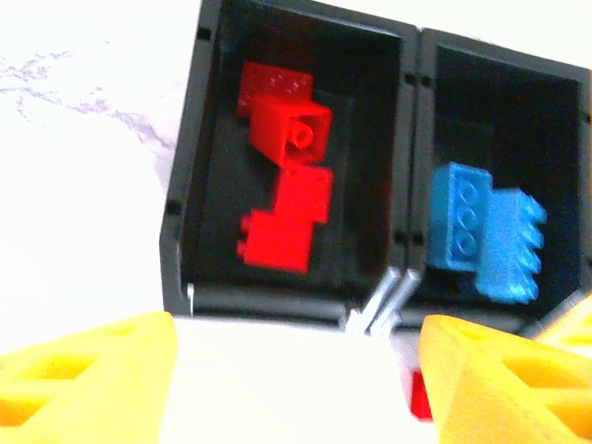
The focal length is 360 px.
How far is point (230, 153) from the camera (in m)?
0.251
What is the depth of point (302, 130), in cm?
21.2
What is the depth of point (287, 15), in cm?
19.4
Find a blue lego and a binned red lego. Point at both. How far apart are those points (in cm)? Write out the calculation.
Blue lego: pixel (461, 189), depth ~ 23.0 cm
Binned red lego: pixel (260, 78), depth ~ 24.0 cm
Difference in the image plane ~ 14.9 cm
Depth difference = 24.0 - 23.0 = 1.0 cm
Straight-line distance = sqrt(difference in the image plane**2 + depth difference**2) = sqrt(14.9**2 + 1.0**2) = 14.9 cm
